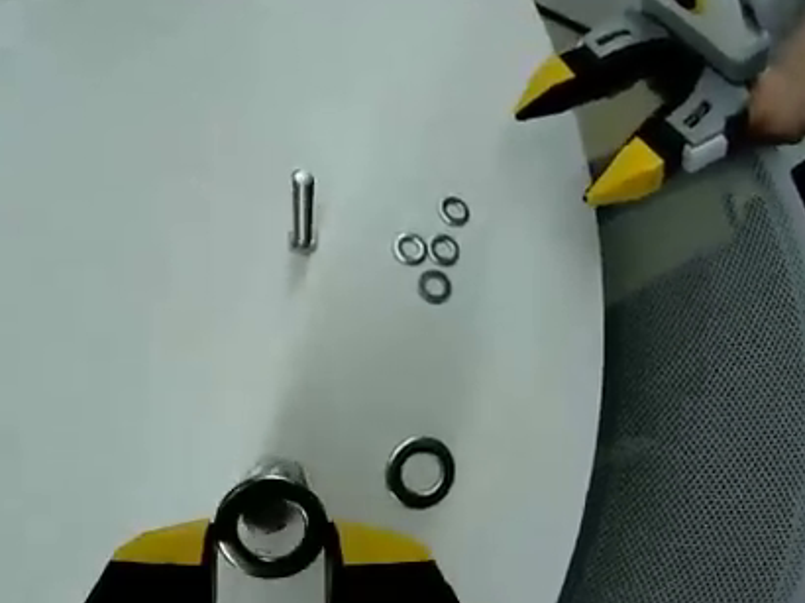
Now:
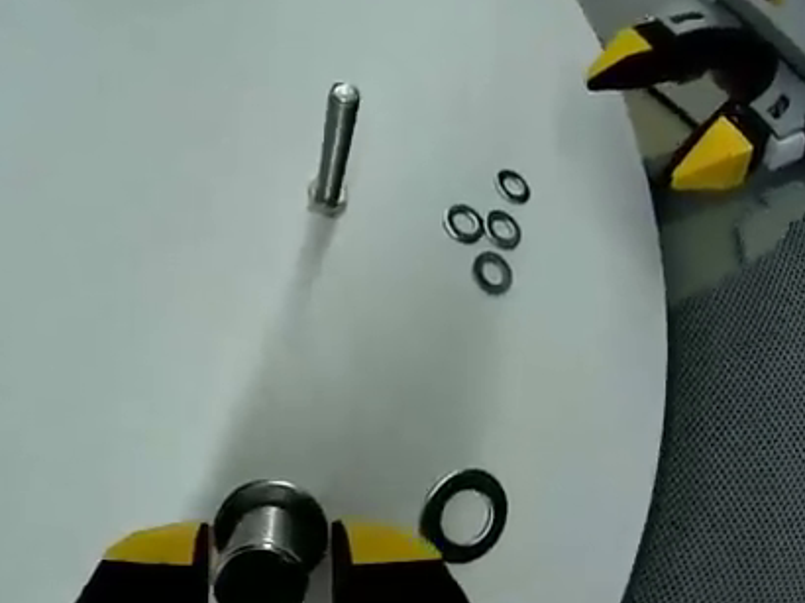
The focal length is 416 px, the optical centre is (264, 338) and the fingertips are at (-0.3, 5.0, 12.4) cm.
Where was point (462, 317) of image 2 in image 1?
[413, 328]
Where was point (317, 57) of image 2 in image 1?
[287, 110]
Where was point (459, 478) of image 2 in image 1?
[417, 448]
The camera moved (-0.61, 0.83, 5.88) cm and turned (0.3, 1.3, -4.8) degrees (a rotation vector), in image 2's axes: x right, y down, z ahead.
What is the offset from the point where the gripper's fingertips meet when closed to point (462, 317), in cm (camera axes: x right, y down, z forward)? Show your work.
Same point in image 1: (413, 328)
Lens distortion: too large to triangulate
Depth ~ 15.1 cm
Right of the camera ~ 7.8 cm
Down from the camera ~ -0.9 cm
From the fingertips = (right, down, depth) - fingertips = (7.8, -0.9, 15.1) - (-0.3, 5.0, 12.4) = (8.1, -5.9, 2.7) cm
Would closing now pinch that exact spot? no
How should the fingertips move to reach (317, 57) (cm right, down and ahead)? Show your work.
Same point in image 1: (287, 110)
Lens distortion: too large to triangulate
Depth ~ 19.1 cm
Right of the camera ~ 2.9 cm
Down from the camera ~ -15.6 cm
From the fingertips = (right, down, depth) - fingertips = (2.9, -15.6, 19.1) - (-0.3, 5.0, 12.4) = (3.2, -20.6, 6.7) cm
Would closing now pinch that exact spot? no
